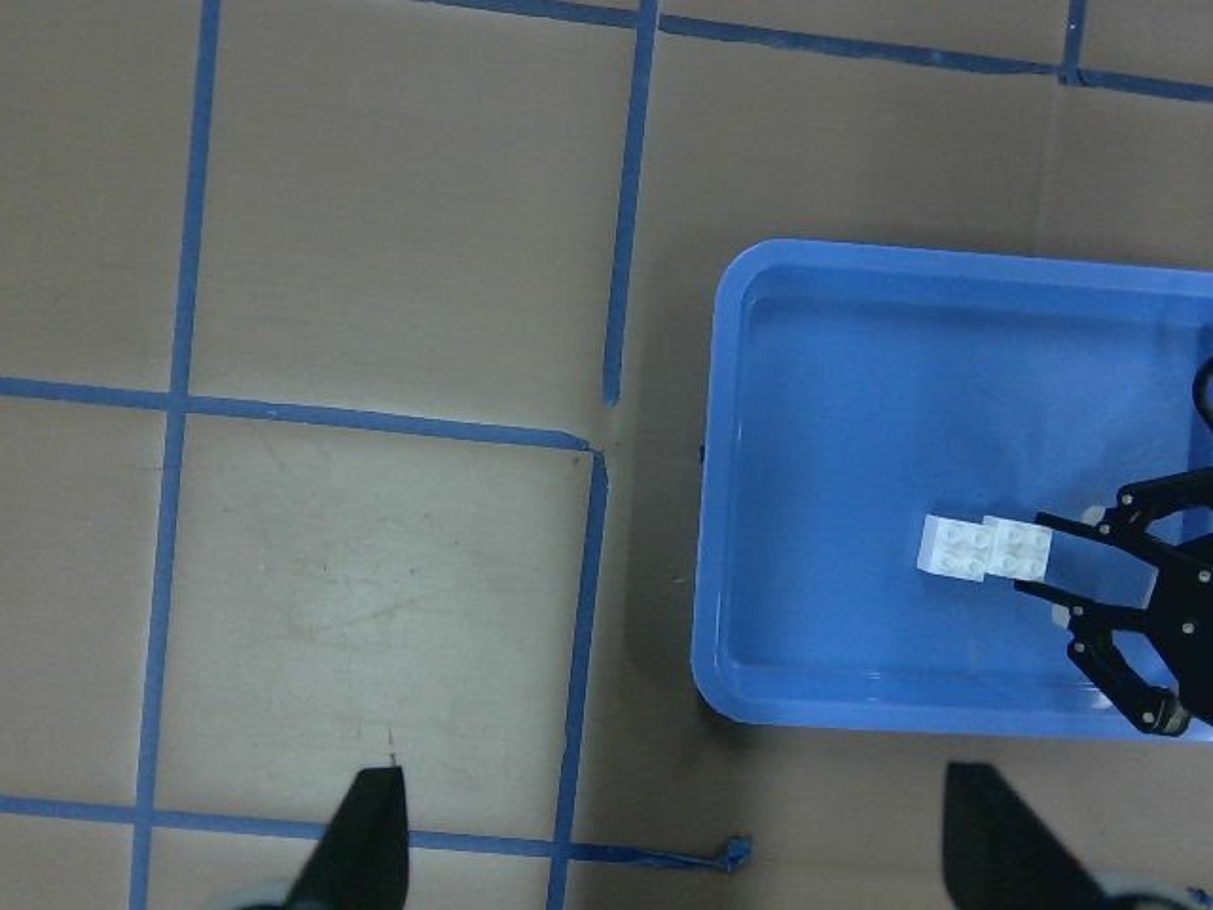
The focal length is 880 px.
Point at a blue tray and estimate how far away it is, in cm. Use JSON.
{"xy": [895, 387], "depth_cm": 51.0}
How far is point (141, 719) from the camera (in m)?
0.502
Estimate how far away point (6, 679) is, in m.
0.497
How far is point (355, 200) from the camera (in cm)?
49.3
